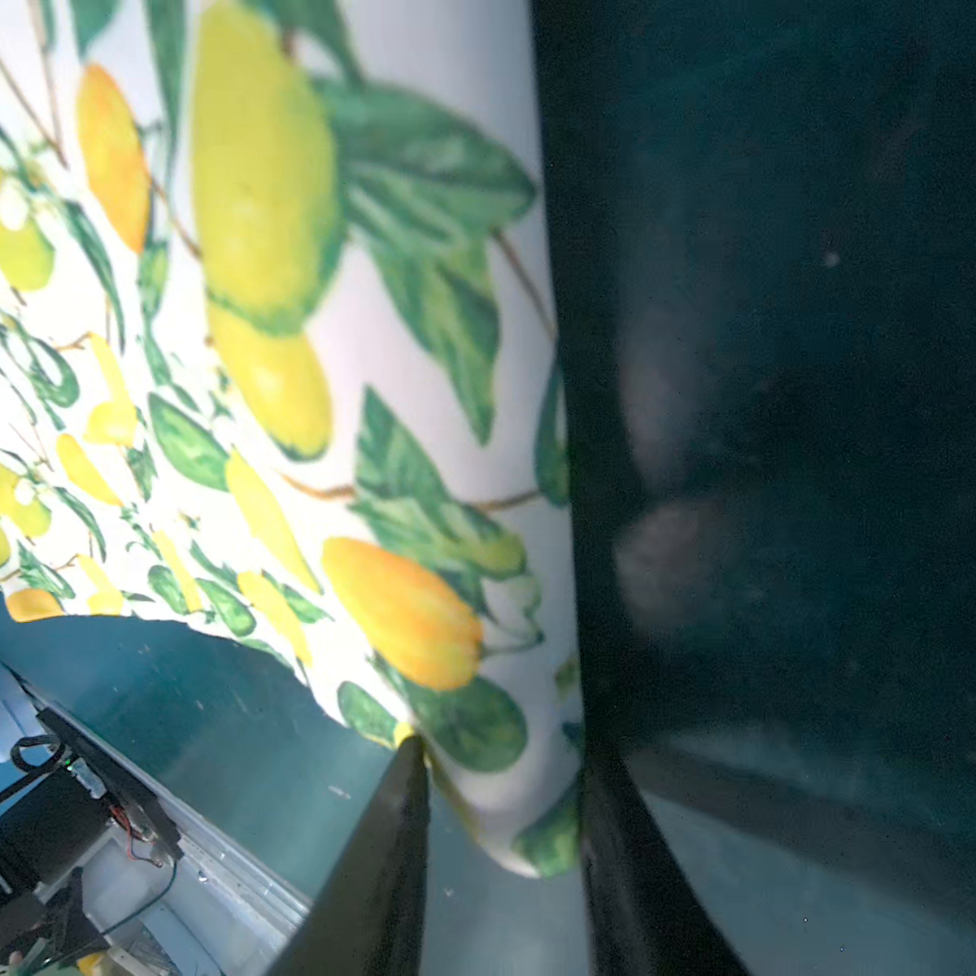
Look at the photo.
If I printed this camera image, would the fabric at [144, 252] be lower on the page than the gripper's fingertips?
no
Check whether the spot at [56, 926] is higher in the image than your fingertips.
no
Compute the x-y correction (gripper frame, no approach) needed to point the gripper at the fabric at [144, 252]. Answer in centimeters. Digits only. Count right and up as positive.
-4.7, 7.7
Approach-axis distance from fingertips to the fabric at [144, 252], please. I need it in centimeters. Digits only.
1.8
